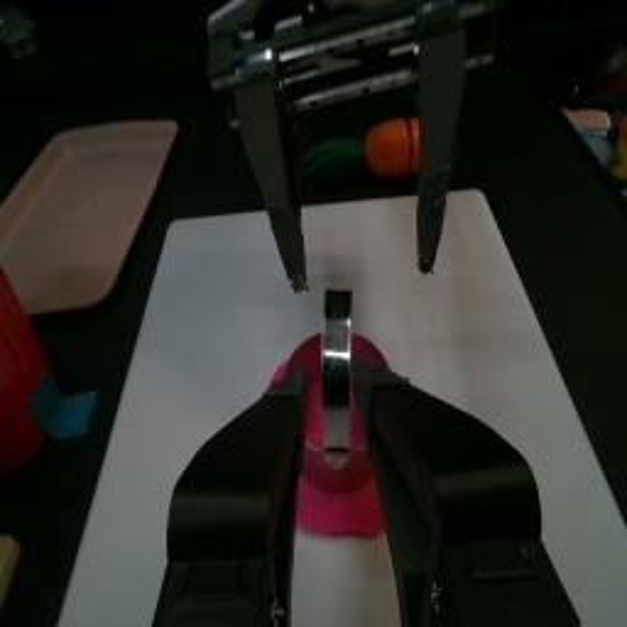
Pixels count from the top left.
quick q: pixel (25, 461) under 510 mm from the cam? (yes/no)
yes
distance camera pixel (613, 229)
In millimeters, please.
It's about 279 mm away.
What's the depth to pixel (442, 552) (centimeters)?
About 7.1 cm from the camera.
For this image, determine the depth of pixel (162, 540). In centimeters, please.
Close to 18.9 cm.
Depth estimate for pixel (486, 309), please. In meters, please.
That's 0.249 m.
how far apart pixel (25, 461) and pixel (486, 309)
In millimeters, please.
It comes to 287 mm.
